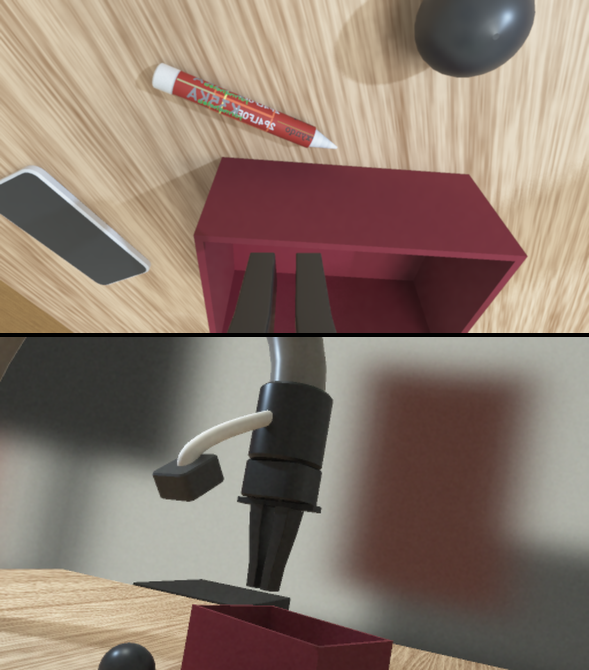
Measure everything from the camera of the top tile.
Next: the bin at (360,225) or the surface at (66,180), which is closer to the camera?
The bin at (360,225).
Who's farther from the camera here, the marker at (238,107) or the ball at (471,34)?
The marker.
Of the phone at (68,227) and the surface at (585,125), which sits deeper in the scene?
The phone at (68,227).
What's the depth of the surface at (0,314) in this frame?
181.1 centimeters.
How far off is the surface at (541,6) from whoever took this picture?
17.7 centimeters.
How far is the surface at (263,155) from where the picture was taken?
23.9 centimeters.
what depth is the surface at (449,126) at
22.2 centimeters.
